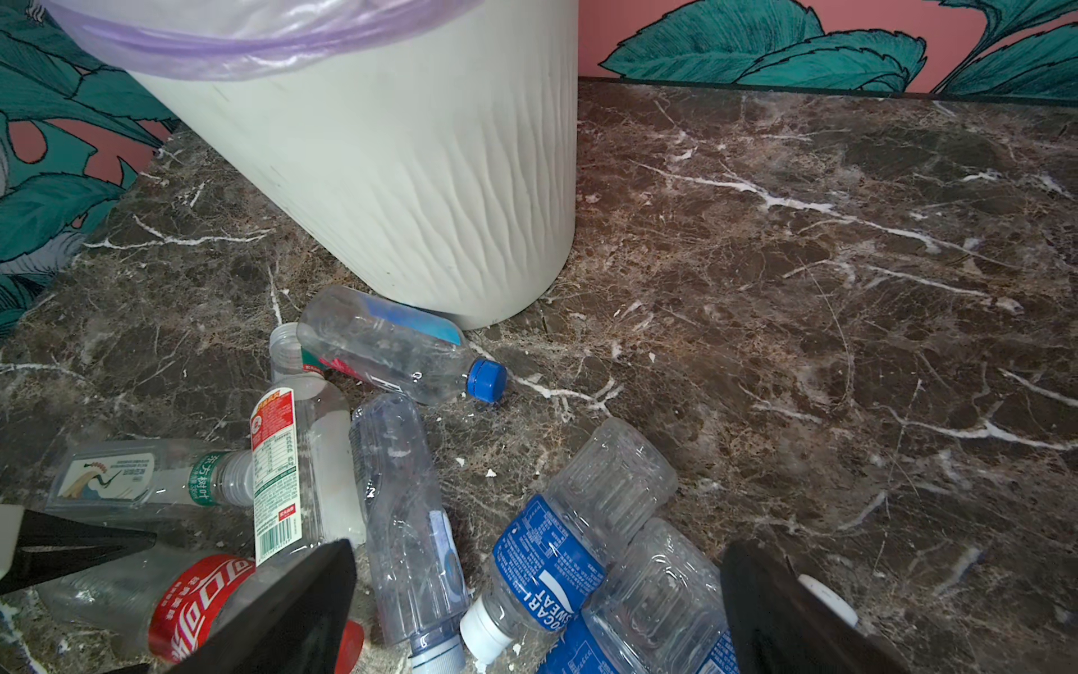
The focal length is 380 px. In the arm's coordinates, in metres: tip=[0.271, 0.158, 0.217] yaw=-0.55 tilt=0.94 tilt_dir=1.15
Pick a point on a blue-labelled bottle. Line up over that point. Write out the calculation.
Blue-labelled bottle: pixel (549, 567)
Spot straight below the gripper: (571, 556)
Error right in the picture ≈ -0.013 m
Error up in the picture ≈ -0.006 m
Picture right, in the arm's axes = (cos(yaw), sin(yaw)) = (cos(-0.55), sin(-0.55)) = (0.853, -0.523)
Picture up, in the arm's axes = (-sin(yaw), cos(yaw)) = (0.523, 0.853)
Move = error right × picture right + error up × picture up = -0.013 × (0.853, -0.523) + (-0.006) × (0.523, 0.853) = (-0.014, 0.002) m
Goal = tip + move = (0.271, 0.158) + (-0.014, 0.002) = (0.257, 0.160) m
Length of the move = √((-0.014)² + 0.002²) = 0.014 m
Lined up already (within 0.02 m)? 0.014 < 0.02, so yes
